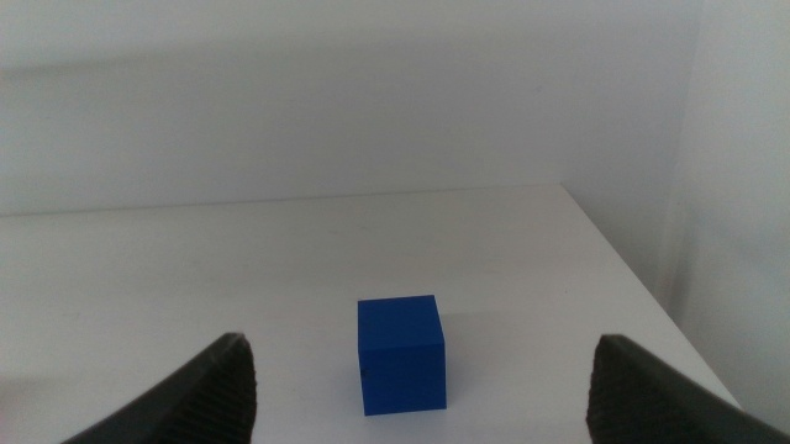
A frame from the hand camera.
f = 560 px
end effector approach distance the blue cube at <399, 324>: 191 mm
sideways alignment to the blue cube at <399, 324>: Left 3 mm
